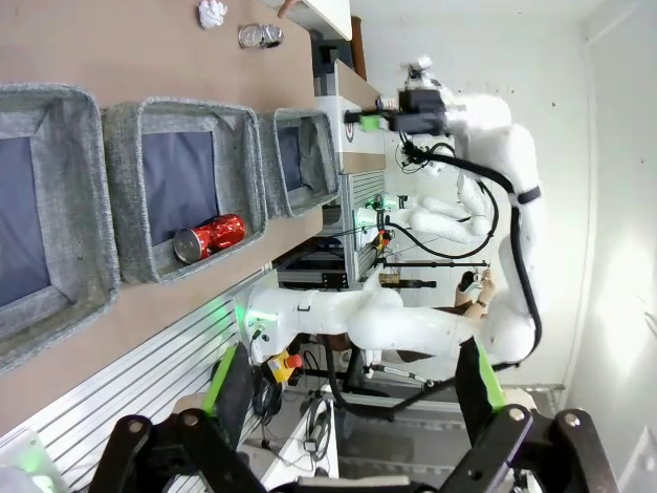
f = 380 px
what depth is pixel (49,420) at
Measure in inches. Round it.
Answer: approximately 17 in
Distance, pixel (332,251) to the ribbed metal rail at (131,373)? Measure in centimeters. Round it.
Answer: approximately 197 cm
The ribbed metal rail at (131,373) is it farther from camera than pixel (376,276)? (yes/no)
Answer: no
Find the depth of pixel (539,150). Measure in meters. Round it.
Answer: approximately 2.94 m
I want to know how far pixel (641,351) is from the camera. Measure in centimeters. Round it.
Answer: approximately 188 cm
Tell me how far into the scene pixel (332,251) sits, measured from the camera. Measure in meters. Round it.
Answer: approximately 2.52 m
